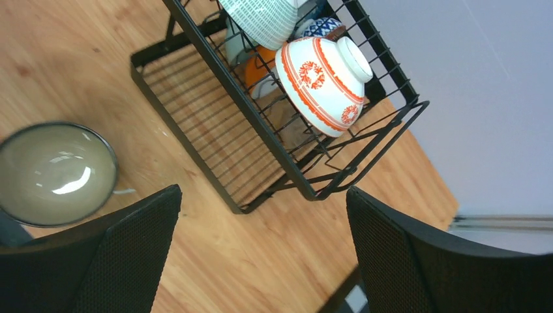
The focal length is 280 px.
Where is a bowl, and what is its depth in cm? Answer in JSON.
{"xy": [58, 160], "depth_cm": 37.7}
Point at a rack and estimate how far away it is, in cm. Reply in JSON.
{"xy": [259, 152], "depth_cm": 51.5}
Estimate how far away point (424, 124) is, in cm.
69.0
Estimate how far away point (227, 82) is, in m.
0.252
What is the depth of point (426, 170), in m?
0.722
